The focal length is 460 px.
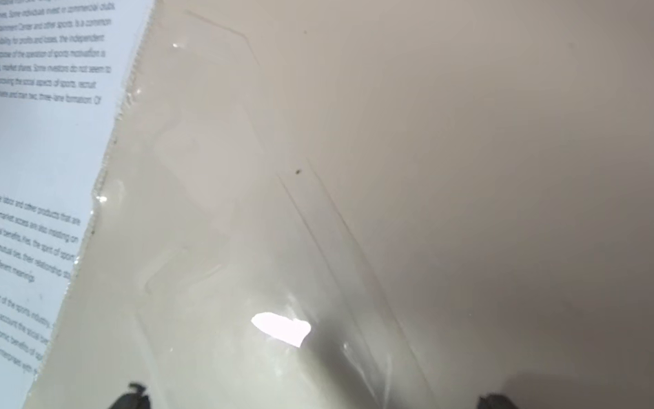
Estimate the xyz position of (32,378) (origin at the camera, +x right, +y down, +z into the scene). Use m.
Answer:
(-0.115, 0.063, 0.183)

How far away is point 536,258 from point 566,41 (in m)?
0.041

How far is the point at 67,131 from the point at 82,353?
0.077 meters

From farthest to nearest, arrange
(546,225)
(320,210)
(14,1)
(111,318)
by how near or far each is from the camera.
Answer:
(14,1)
(111,318)
(320,210)
(546,225)

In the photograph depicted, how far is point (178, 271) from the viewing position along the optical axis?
144 mm

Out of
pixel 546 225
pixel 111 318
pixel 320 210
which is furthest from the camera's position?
pixel 111 318

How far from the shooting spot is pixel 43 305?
18.0 centimetres

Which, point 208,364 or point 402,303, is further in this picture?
point 208,364

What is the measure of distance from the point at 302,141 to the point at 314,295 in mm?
38

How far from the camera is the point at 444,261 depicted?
106mm

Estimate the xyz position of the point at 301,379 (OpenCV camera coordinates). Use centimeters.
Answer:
(-0.7, 4.2, 12.4)

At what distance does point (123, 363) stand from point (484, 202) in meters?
0.126

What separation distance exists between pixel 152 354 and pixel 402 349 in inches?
3.29

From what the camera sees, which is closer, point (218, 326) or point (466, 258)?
point (466, 258)

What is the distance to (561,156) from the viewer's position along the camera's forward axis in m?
0.094

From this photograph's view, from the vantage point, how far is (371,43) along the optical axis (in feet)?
0.368

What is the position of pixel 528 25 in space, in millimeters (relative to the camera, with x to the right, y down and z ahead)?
(42, -35, 95)

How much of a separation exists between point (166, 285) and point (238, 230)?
0.033 meters

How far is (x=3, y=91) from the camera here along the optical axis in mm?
196

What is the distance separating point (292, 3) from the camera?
123mm

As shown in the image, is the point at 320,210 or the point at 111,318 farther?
the point at 111,318

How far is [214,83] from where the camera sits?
13.6 centimetres

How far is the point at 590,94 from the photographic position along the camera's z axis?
0.091 metres
